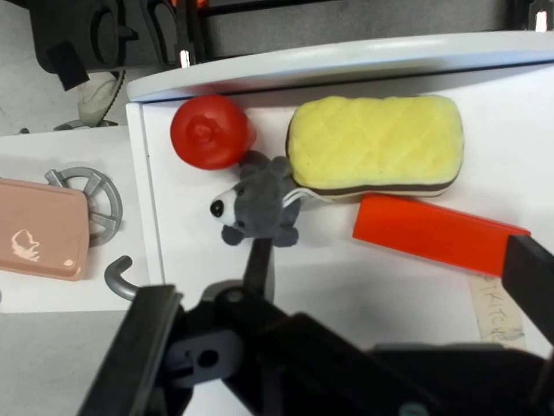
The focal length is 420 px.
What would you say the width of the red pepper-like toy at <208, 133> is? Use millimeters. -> 39mm
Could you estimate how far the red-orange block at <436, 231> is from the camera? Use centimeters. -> 23.3cm
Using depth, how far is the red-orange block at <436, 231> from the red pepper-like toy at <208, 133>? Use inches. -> 5.2in
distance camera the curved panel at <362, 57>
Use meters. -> 0.189m
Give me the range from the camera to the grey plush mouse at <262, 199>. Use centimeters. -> 20.5cm
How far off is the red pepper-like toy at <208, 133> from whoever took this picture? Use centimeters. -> 20.7cm
